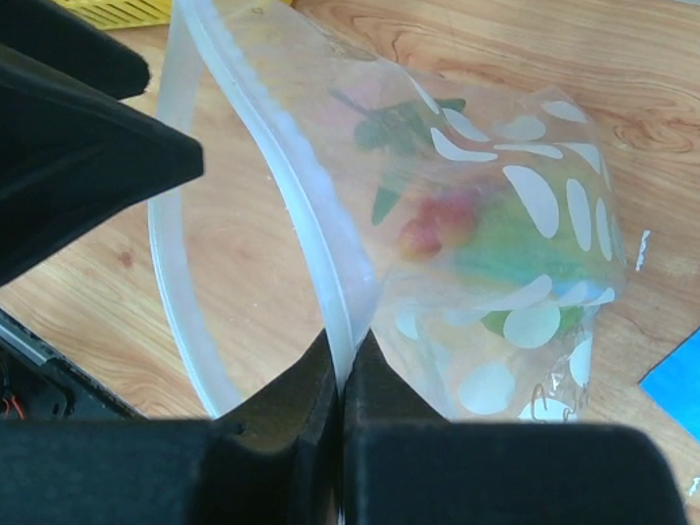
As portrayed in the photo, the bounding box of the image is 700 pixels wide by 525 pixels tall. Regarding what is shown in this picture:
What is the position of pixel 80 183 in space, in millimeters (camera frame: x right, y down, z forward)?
(-73, -21, 144)

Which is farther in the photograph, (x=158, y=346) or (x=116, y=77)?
(x=158, y=346)

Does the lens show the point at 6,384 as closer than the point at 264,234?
No

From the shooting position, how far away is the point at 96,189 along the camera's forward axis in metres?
0.15

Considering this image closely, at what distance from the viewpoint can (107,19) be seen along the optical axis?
459 mm

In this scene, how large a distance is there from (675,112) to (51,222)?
0.34 metres

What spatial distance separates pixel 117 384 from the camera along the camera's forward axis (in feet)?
1.57

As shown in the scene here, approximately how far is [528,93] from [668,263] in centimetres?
14.1

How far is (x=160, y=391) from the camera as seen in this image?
46.0 centimetres

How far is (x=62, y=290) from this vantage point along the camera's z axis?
0.51 meters

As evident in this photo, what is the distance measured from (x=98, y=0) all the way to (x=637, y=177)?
0.41 metres

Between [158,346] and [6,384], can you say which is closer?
[158,346]

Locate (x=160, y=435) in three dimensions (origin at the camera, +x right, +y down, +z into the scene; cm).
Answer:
(-1.2, 1.1, 3.4)

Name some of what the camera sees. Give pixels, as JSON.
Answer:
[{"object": "white zipper", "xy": [298, 202]}]

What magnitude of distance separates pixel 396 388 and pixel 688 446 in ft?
0.98

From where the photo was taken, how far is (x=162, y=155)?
155mm

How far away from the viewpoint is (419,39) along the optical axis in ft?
1.24

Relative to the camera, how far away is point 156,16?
1.453ft
